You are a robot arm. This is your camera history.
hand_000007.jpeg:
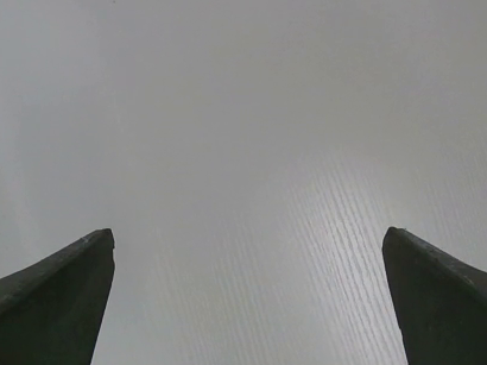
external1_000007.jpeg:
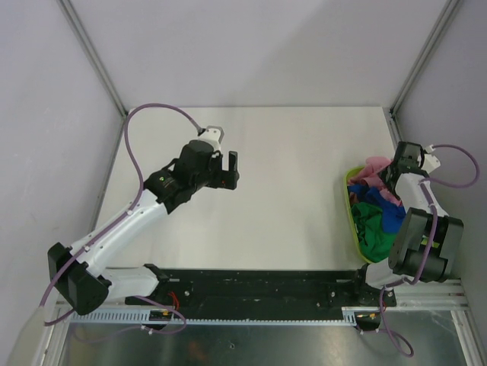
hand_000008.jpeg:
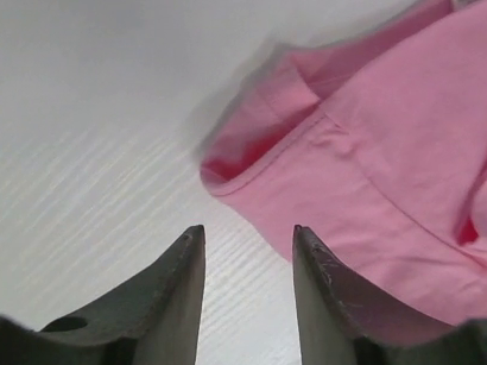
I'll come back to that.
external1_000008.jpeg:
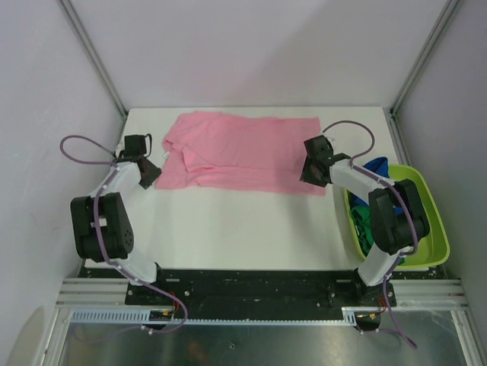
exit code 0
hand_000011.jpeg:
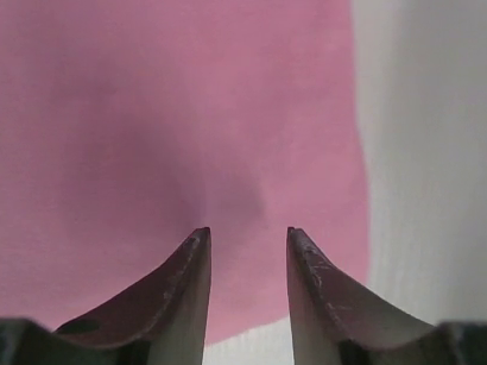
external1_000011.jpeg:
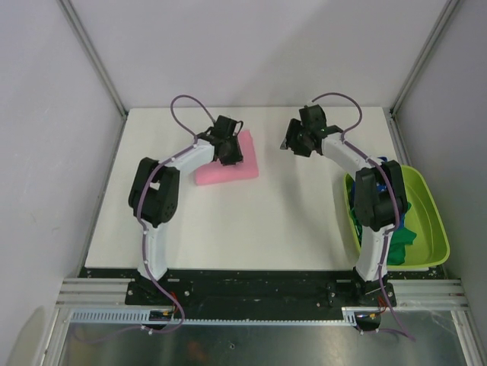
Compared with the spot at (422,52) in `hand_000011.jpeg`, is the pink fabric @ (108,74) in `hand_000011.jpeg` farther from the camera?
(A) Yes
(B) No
B
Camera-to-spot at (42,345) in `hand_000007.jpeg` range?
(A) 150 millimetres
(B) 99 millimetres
B
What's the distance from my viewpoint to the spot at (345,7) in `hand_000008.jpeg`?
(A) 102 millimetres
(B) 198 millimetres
B
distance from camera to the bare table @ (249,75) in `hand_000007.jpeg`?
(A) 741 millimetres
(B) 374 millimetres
B
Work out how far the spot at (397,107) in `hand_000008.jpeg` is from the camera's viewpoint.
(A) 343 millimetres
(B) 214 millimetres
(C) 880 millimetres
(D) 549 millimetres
B
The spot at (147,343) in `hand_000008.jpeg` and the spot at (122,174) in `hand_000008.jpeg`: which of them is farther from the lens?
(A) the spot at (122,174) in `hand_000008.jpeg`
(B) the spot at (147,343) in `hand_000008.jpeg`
A
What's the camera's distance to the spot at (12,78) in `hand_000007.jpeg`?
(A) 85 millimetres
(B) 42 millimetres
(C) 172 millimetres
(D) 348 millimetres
D
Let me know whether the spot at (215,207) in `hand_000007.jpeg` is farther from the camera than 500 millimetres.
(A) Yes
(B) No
B
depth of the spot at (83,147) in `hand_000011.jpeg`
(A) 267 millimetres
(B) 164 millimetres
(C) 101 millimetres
B
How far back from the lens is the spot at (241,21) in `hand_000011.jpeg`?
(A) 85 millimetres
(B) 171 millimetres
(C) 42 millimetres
B
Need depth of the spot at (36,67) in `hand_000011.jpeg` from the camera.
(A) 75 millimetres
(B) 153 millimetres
B
